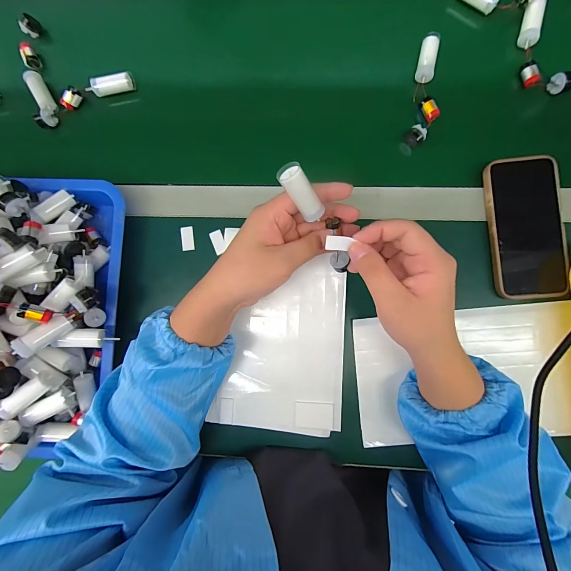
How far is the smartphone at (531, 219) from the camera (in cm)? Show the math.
Edges: (518, 157), (533, 300)
Physical size across the view ≈ 16.6 cm
Size in the image = √((533 − 518)² + (300 − 157)²) = 144 px
Focal length ≈ 300 px
Depth = focal length × physical size / size in the image = 300 × 16.6 / 144 = 34.6 cm
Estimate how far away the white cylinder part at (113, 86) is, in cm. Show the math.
Edges: (85, 90), (134, 80)
Physical size across the view ≈ 6.6 cm
Size in the image = √((134 − 85)² + (90 − 80)²) = 50 px
Depth = focal length × physical size / size in the image = 300 × 6.6 / 50 = 39.6 cm
